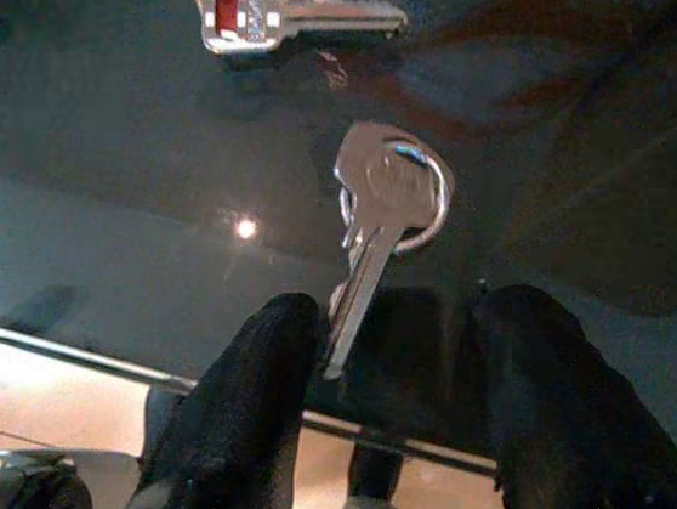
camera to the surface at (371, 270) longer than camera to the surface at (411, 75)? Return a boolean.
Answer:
false
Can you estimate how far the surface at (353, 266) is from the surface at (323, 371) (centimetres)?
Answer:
2.3 centimeters
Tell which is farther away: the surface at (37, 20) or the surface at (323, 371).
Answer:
the surface at (37, 20)
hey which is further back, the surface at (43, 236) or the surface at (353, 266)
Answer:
the surface at (43, 236)
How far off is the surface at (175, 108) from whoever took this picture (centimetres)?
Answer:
13.7 centimeters
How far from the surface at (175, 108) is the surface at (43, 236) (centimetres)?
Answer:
4.9 centimeters
